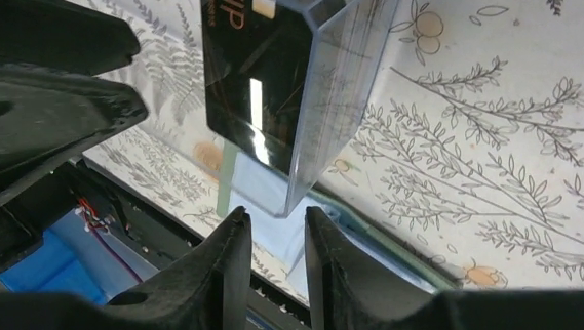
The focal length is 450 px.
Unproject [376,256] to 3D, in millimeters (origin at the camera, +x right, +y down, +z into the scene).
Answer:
(46, 50, 246)

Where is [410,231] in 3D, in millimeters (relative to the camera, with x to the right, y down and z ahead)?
(62, 35, 237)

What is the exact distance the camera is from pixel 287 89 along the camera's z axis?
0.480 ft

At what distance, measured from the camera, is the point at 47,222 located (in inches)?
19.84

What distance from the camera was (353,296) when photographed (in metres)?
0.074

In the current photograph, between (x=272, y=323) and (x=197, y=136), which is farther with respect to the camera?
(x=272, y=323)

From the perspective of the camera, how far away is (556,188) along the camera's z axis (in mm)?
172

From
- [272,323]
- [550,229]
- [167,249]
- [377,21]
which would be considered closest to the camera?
[377,21]

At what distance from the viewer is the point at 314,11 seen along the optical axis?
0.385ft

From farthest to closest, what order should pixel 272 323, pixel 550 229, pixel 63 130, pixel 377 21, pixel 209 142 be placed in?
pixel 272 323 → pixel 209 142 → pixel 550 229 → pixel 377 21 → pixel 63 130

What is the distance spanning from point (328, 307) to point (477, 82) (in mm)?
109

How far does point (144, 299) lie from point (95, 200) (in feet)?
1.581

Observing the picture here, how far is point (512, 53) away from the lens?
0.150 metres

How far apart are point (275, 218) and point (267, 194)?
25 millimetres

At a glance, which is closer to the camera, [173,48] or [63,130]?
[63,130]

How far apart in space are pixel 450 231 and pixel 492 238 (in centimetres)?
2.0

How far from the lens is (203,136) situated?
30.0cm

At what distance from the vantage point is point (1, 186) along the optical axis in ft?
0.411

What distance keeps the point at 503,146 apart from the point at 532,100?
0.023 metres

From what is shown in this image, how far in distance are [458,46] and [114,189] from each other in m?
0.412

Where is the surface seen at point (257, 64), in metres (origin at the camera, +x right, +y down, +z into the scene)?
(-0.012, -0.034, 0.150)

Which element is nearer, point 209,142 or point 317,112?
point 317,112

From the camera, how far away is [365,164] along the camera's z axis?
0.738 ft
